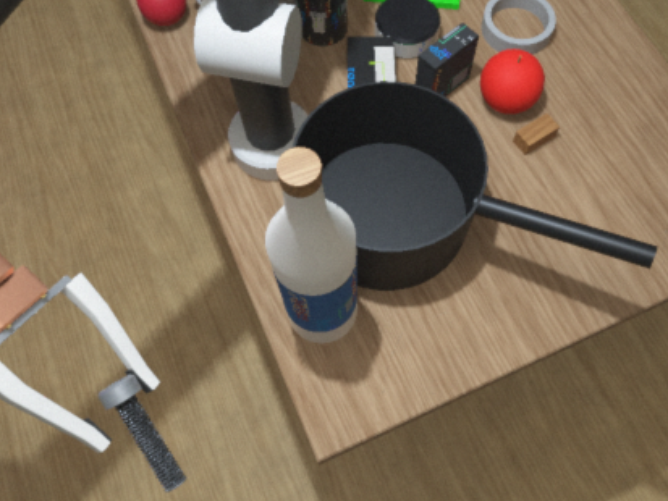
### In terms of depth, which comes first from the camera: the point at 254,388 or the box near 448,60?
the box near 448,60

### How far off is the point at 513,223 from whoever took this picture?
62.7 centimeters

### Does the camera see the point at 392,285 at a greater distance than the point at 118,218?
no

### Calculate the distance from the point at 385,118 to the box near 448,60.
10.1 centimeters

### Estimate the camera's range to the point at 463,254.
73.8 centimeters

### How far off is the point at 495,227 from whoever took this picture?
75.0 centimeters

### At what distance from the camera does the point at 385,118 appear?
75.3 centimeters

